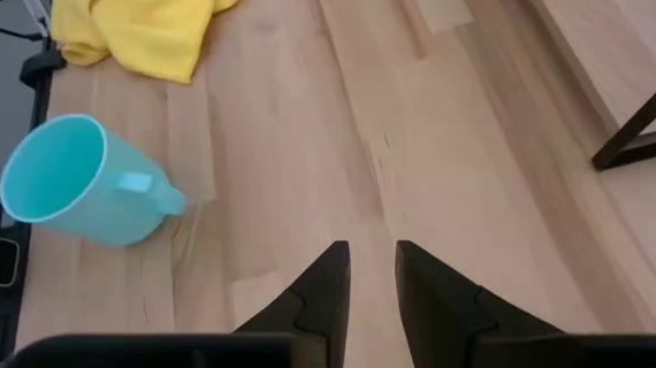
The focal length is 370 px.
What's the sideways direction that gets the gripper in line with the cyan mug?
left
which way should the handle move sideways to be horizontally centered in the image? one word please.
right
